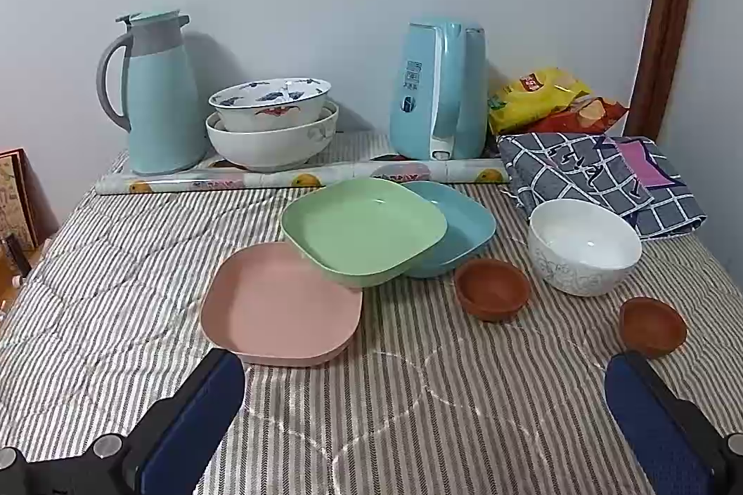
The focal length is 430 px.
### How about the blue kettle @ <438, 114>, does it exceed 30 centimeters across? True or false?
False

### distance from camera to the pink plate @ <270, 307>?
38.0 centimeters

### How far would I have to move to get from the white bowl @ <591, 246> to the blue kettle @ <438, 114> in a straight line?
24.5 centimeters

